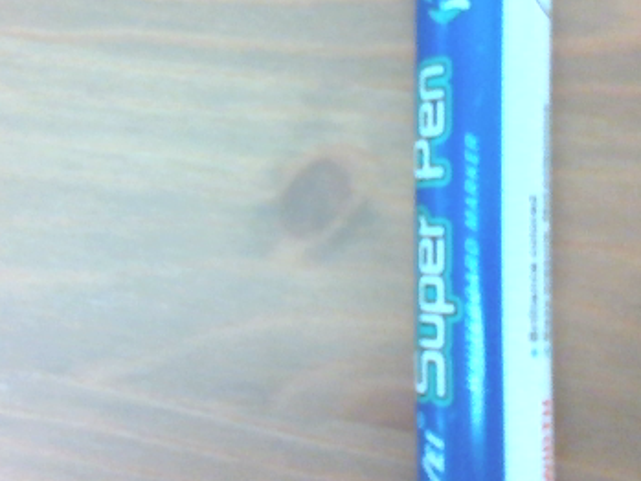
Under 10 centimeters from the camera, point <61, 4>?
nope
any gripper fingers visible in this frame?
No, none visible.
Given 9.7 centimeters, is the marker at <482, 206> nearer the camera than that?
nope
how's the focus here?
Soft and blurry, small print is hard to read.
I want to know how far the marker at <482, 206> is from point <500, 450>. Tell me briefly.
Estimated: 2.9 centimeters.
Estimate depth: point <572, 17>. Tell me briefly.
Somewhere near 15.3 centimeters.
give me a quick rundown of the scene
A blue and white marker labelled "Super Pen" runs top to bottom on the right side, cut off at both ends. It's against a wood-grain surface with a dark knot near the middle. Nothing else is in view.
